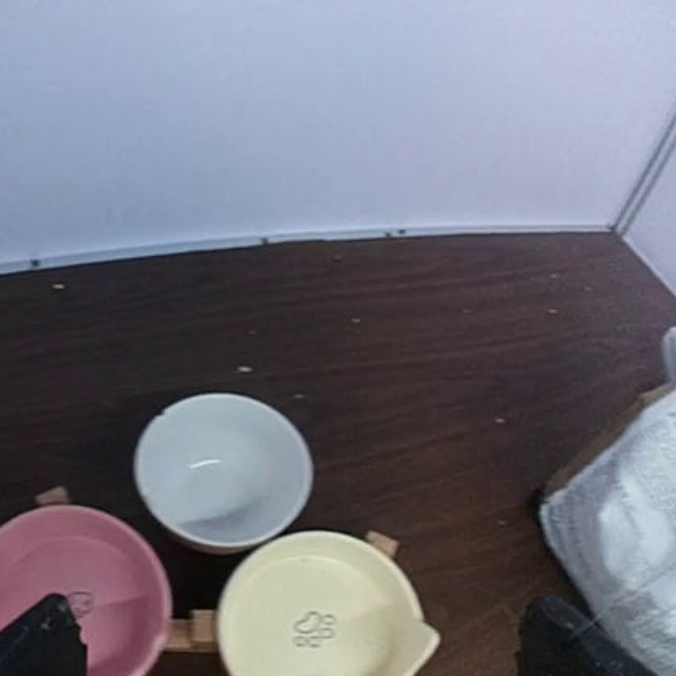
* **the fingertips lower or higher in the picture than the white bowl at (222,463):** lower
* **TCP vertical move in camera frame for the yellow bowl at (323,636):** down
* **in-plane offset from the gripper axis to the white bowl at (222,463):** left 5.9 cm; down 15.4 cm
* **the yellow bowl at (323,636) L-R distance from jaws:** right 1.4 cm
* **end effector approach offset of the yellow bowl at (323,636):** 15.7 cm
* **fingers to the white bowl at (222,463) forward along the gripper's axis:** 26.6 cm
